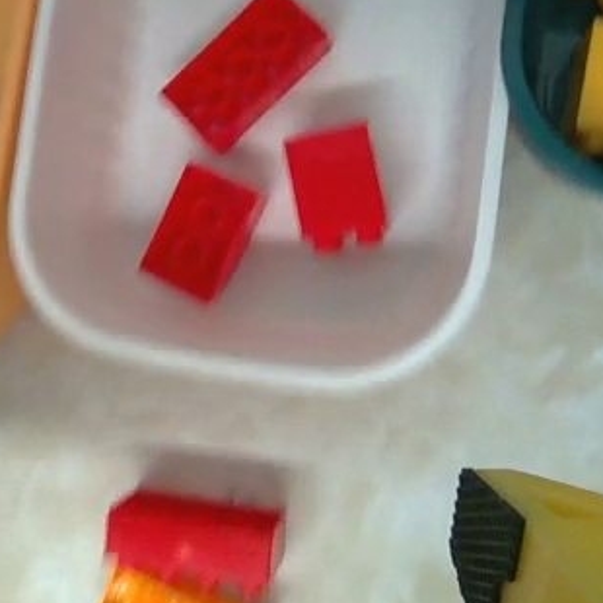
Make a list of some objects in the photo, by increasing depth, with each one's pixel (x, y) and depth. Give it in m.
1. red toy brick: [211, 545]; 0.276 m
2. red toy brick: [335, 179]; 0.277 m
3. red toy brick: [201, 238]; 0.297 m

